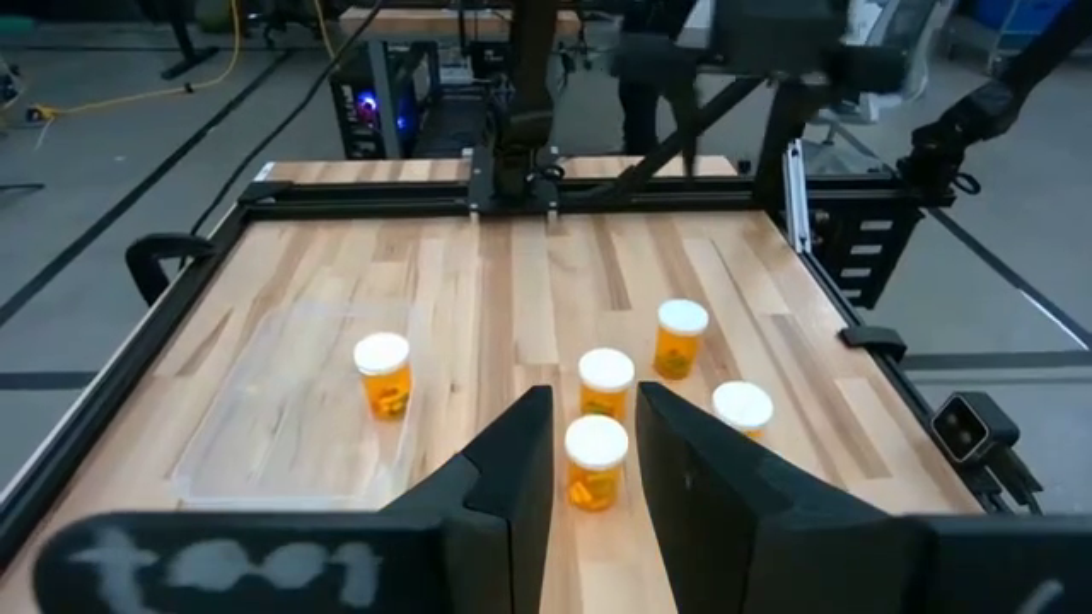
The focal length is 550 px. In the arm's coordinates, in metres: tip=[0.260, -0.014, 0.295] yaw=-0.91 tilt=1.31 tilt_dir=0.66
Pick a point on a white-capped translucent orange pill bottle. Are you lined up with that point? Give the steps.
White-capped translucent orange pill bottle: pixel (381, 352)
Where the gripper would land, going straight down: below the picture
Error right in the picture ≈ -0.146 m
Error up in the picture ≈ 0.276 m
Picture right, in the arm's axes = (cos(yaw), sin(yaw)) = (cos(-0.91), sin(-0.91)) = (0.614, -0.790)
Picture up, in the arm's axes = (-sin(yaw), cos(yaw)) = (0.790, 0.614)
Move = error right × picture right + error up × picture up = -0.146 × (0.614, -0.790) + 0.276 × (0.790, 0.614) = (0.128, 0.285) m
Target = tip + move = (0.260, -0.014) + (0.128, 0.285) = (0.388, 0.271) m
Length of the move = √(0.128² + 0.285²) = 0.312 m
Lined up (within 0.02 m)? 0.312 ≥ 0.02, so no
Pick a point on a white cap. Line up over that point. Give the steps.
White cap: pixel (598, 440)
Where the gripper would land, going straight down: below the picture
Error right in the picture ≈ 0.027 m
Error up in the picture ≈ 0.193 m
Picture right, in the arm's axes = (cos(yaw), sin(yaw)) = (cos(-0.91), sin(-0.91)) = (0.614, -0.790)
Picture up, in the arm's axes = (-sin(yaw), cos(yaw)) = (0.790, 0.614)
Move = error right × picture right + error up × picture up = 0.027 × (0.614, -0.790) + 0.193 × (0.790, 0.614) = (0.169, 0.097) m
Target = tip + move = (0.260, -0.014) + (0.169, 0.097) = (0.429, 0.083) m
Length of the move = √(0.169² + 0.097²) = 0.195 m
Lined up before moving (within 0.02 m)? 0.195 ≥ 0.02, so no
